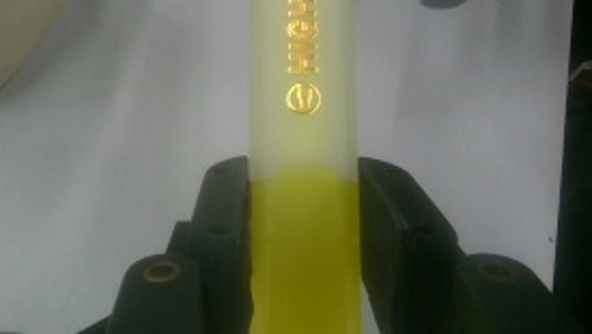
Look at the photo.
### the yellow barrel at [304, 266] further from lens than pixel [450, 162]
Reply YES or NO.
NO

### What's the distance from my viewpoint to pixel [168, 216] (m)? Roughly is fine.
0.16 m

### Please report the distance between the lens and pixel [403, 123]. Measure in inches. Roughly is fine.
8 in

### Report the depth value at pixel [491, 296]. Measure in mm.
66 mm

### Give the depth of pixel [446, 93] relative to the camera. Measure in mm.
201 mm

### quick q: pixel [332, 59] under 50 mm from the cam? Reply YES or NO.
NO

